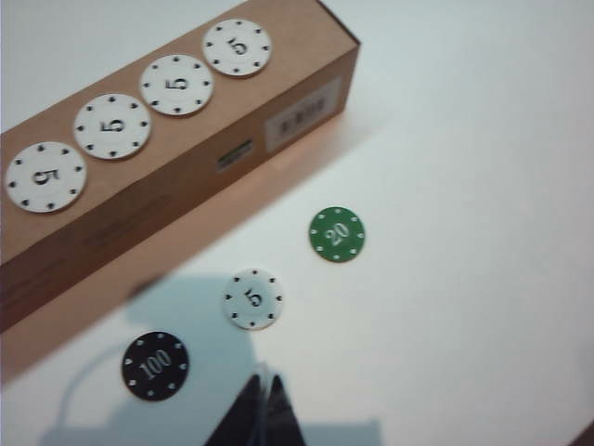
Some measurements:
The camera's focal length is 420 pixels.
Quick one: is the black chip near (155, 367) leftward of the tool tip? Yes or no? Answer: yes
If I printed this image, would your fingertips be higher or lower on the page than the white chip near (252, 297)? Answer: lower
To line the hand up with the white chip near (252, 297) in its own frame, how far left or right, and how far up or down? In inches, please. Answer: left 1.0 inches, down 3.6 inches
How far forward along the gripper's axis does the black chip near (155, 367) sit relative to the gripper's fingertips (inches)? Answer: 4.5 inches
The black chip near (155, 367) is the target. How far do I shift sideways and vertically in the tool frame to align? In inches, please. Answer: left 3.2 inches, down 4.7 inches
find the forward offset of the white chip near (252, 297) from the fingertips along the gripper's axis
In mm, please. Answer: 148 millimeters
